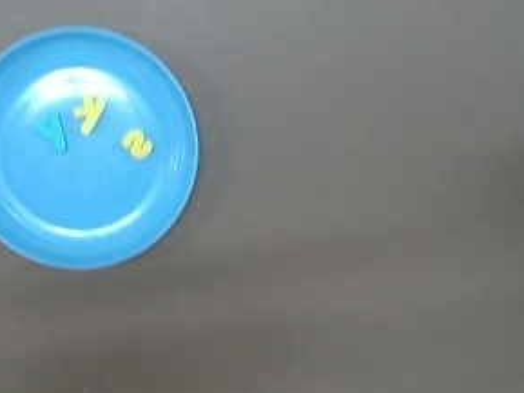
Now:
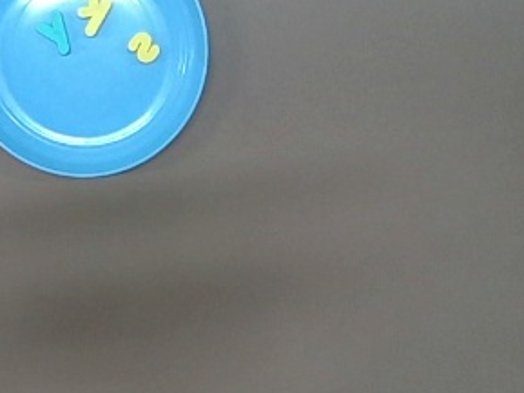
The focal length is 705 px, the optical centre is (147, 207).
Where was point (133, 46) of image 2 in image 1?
[127, 142]
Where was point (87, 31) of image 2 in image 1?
[83, 130]
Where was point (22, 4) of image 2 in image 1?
[21, 105]
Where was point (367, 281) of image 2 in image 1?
[362, 366]
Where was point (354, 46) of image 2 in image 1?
[338, 138]
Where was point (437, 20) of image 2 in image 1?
[417, 113]
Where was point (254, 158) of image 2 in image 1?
[247, 247]
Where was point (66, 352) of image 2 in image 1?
out of view
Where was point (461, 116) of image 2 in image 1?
[445, 203]
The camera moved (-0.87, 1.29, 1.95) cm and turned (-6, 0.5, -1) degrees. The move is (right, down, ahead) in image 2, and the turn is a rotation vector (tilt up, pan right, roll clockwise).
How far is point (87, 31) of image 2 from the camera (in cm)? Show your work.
Same point in image 1: (83, 130)
Lens distortion: small
Without the rotation = (83, 130) rotated by (6, -0.5, 1) degrees = (78, 53)
Parallax in y = 53 − 31 = 22 px
Pixels from centre = 53 − 207 = -154 px
Depth = (focal length × move down − pixels from centre × move ahead) ÷ parallax = (705 × 1.29 − (-154) × 1.95) ÷ 22 = (909.45 − (-300.3)) ÷ 22 = 1209.75 ÷ 22 = 55.0 cm
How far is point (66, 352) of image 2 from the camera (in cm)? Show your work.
Same point in image 1: out of view, so can't triangulate
Depth by eye ≈ 63.2 cm
